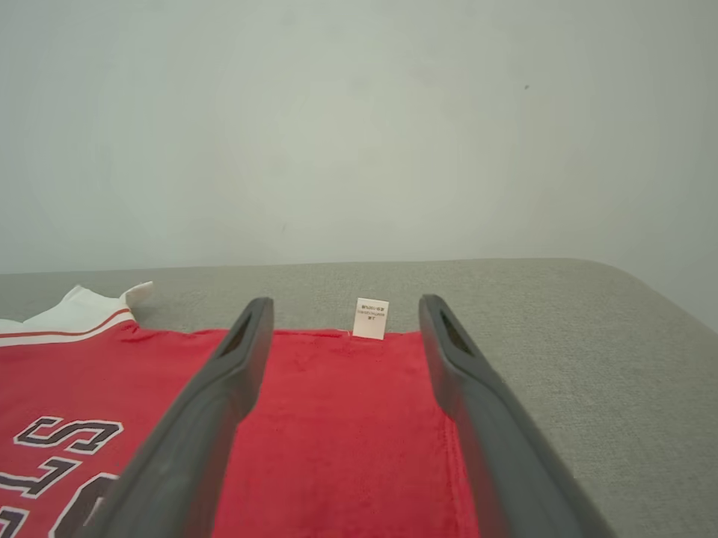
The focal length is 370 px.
Operator: Find the distance between the spot at pixel (x=569, y=225) and the camera. Roughly is fine. Don't use digits.
Robot: sixty-one centimetres
Operator: Which is closest to the camera between the spot at pixel (x=495, y=202) and the spot at pixel (x=295, y=448)?
Robot: the spot at pixel (x=295, y=448)
Operator: Straight-line distance, the spot at pixel (x=268, y=409) to the spot at pixel (x=640, y=28)? Roughly is fine. Don't use digits.
Robot: sixty-seven centimetres
